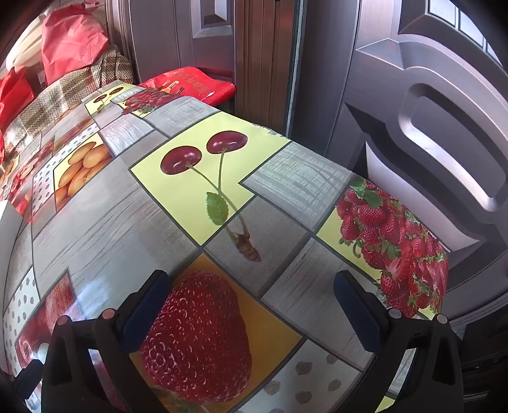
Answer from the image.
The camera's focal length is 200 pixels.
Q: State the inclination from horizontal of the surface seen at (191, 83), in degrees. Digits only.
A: 16
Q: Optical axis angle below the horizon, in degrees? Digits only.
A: 56
